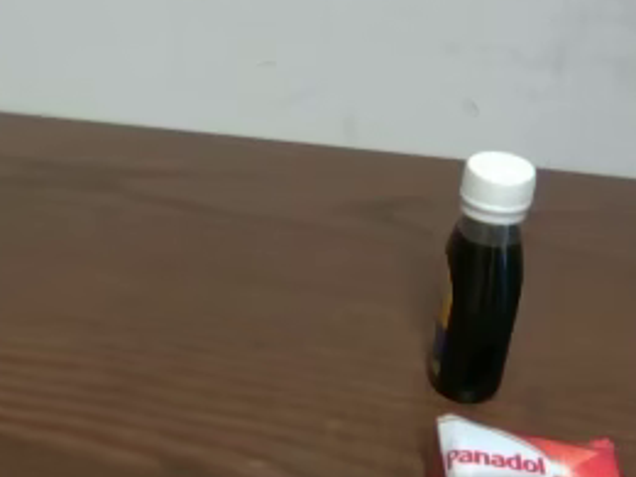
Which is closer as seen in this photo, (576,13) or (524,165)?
(524,165)

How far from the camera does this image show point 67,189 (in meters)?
0.541

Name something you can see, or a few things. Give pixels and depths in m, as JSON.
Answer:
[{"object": "table", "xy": [390, 223], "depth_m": 0.515}]

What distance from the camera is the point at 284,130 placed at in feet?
2.001

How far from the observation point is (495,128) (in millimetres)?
580

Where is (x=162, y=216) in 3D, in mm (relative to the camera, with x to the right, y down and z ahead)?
(-99, -14, 512)

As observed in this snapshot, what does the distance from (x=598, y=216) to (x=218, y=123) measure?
0.286 metres

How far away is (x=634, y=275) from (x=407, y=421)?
0.200 m

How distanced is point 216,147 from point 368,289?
0.216 metres

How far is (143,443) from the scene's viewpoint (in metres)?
0.336

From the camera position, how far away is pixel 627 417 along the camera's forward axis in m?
0.363

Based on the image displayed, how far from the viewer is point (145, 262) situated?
46.3cm

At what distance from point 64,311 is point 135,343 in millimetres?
49

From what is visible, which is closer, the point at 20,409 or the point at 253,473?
the point at 253,473

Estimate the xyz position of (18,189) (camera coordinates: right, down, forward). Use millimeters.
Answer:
(-202, -33, 538)

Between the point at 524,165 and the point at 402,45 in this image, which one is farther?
the point at 402,45

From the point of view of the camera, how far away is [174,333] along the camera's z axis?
0.405 metres

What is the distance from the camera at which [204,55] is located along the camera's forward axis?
1.941 feet
